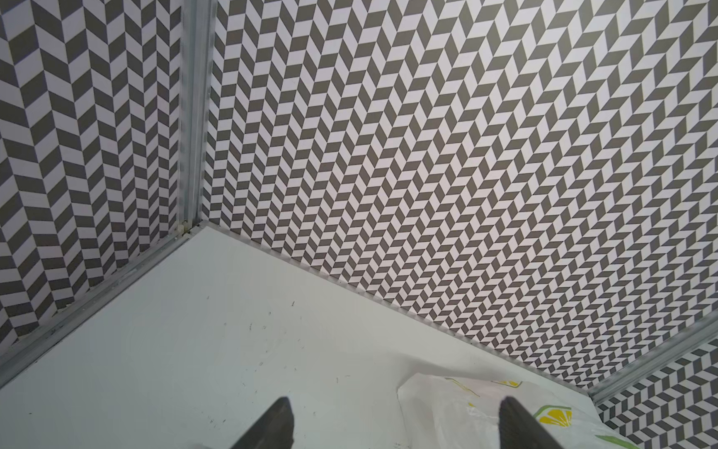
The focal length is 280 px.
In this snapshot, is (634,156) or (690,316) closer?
(634,156)

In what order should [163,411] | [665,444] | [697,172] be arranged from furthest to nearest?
[665,444]
[697,172]
[163,411]

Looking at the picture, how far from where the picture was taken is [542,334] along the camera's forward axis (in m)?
0.64

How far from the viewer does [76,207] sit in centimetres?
41.5

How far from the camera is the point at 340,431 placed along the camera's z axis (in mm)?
428

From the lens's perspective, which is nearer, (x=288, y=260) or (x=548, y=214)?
(x=548, y=214)

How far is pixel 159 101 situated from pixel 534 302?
80.6 cm

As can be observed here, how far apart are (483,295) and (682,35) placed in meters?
0.51

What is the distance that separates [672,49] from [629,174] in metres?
0.17

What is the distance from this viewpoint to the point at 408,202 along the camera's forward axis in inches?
21.89

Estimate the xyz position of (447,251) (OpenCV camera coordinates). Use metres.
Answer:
(0.197, 0.058, 0.591)

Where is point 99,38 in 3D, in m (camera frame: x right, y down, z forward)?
(-0.287, -0.192, 0.363)

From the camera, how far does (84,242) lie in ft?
1.46

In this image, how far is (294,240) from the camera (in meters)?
0.64

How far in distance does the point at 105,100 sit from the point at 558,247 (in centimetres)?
76.9

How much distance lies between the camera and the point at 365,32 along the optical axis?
0.44m

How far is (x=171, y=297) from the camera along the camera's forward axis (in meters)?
0.50

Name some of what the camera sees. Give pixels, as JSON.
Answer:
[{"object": "bag", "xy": [457, 425]}]
